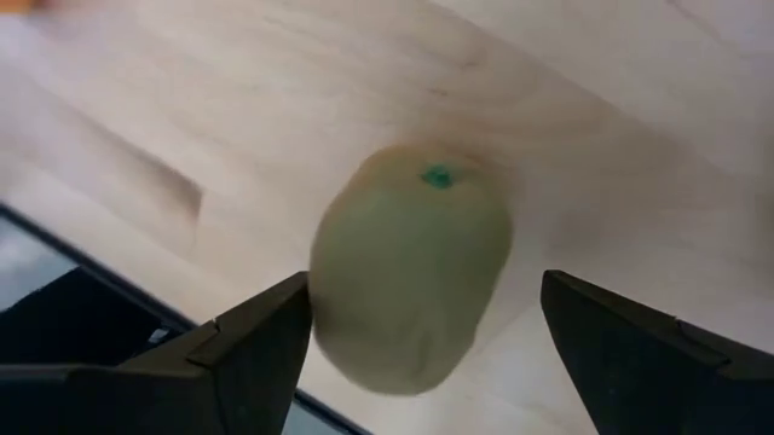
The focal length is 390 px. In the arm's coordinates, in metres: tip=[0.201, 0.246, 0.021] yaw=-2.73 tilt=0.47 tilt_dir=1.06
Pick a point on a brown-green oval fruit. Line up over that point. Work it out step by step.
Brown-green oval fruit: pixel (413, 247)
Going straight down, the gripper lands at: (426, 285)
Offset right in the picture ≈ 0.000 m
Offset up in the picture ≈ 0.026 m
Picture right, in the arm's axes = (cos(yaw), sin(yaw)) = (cos(-2.73), sin(-2.73)) = (-0.916, -0.400)
Picture up, in the arm's axes = (-sin(yaw), cos(yaw)) = (0.400, -0.916)
Move = offset right · picture right + offset up · picture up = 0.000 · (-0.916, -0.400) + 0.026 · (0.400, -0.916) = (0.010, -0.024) m
New position = tip + move = (0.201, 0.246) + (0.010, -0.024) = (0.211, 0.222) m
Distance to move = √(0.010² + (-0.024)²) = 0.026 m
Already lined up (within 0.02 m)? 0.026 ≥ 0.02, so no
